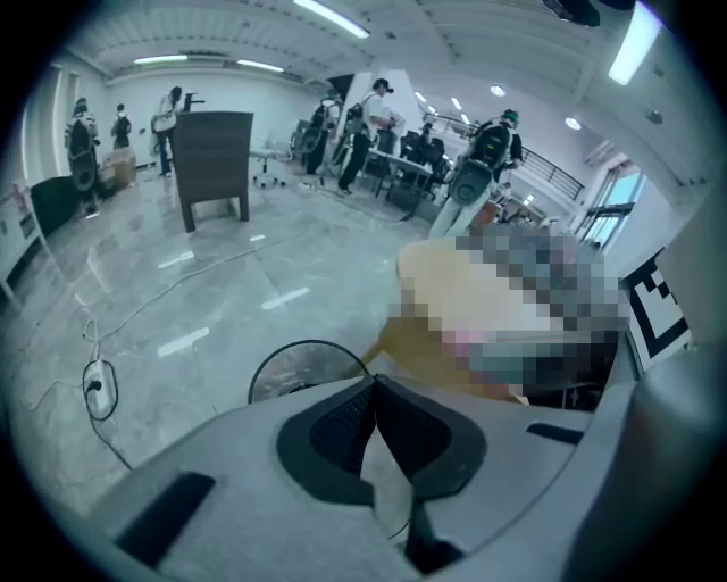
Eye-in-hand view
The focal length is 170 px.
Query: Farther one, pixel (293, 275) or pixel (428, 355)?
Result: pixel (293, 275)
Query: Can you tell how far pixel (287, 155) is from the camera in meters?
Result: 1.71
Query: How far does pixel (362, 183) lie from the point of view of this shot in meters?
Result: 3.14
Query: Estimate, in the real 3D scene, the distance from pixel (362, 183) to pixel (316, 204). (Unit: meters)
Result: 1.93
Query: From where this photo was taken, how far away is pixel (316, 204) in meters?
Result: 1.72
